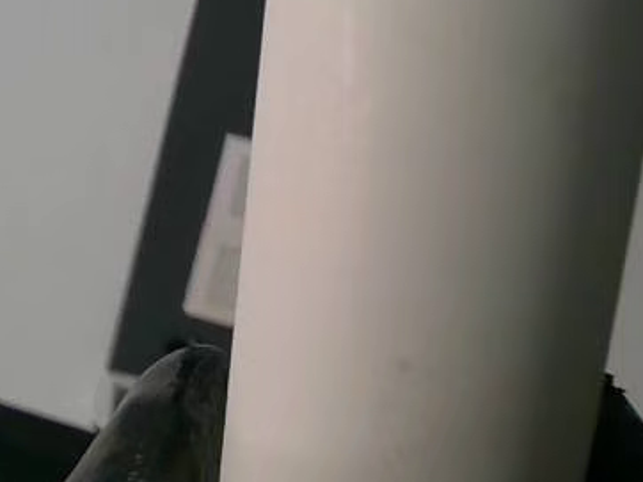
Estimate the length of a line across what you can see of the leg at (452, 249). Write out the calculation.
Physical size ~ 3.3 cm
Edges: (246, 229), (623, 267)
Size in pixels = sqrt((623 - 246)**2 + (267 - 229)**2) = 379 px
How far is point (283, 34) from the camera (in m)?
0.06
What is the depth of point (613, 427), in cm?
7.1
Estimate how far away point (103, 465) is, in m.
0.07
